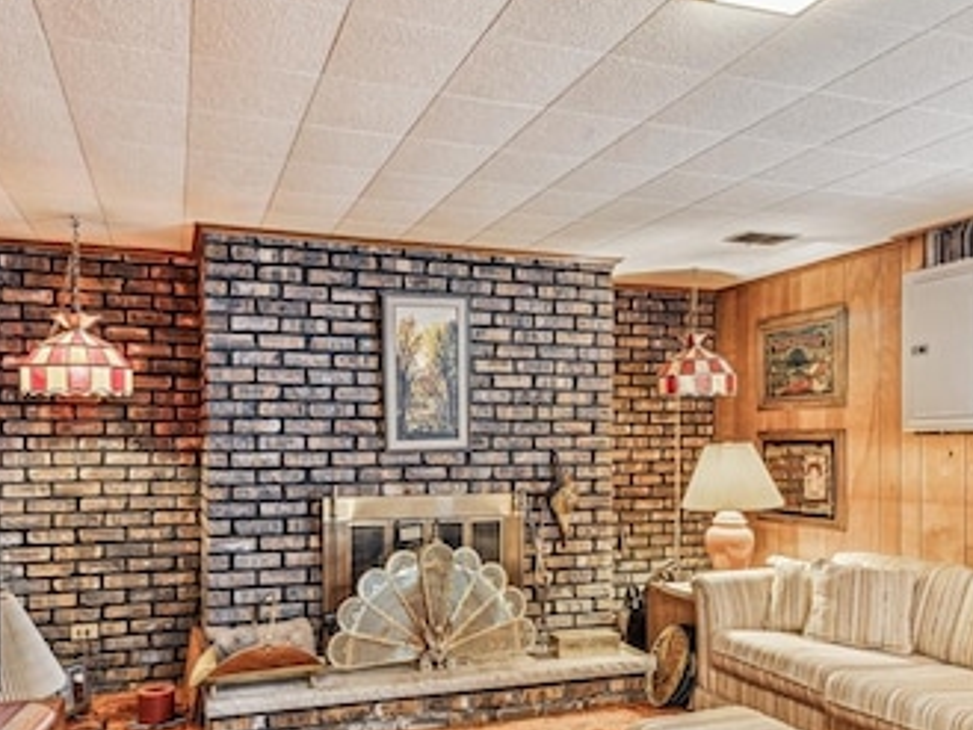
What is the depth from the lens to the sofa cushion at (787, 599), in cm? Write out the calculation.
Edge pixels: (792, 557), (789, 632)
Physical span across the view ≈ 34.8 cm
Apparent span = √((792 - 789)² + (632 - 557)²) = 75 px
Focal length ≈ 810 px
Depth = focal length × physical span / apparent span = 810 × 34.8 / 75 = 375.8 cm
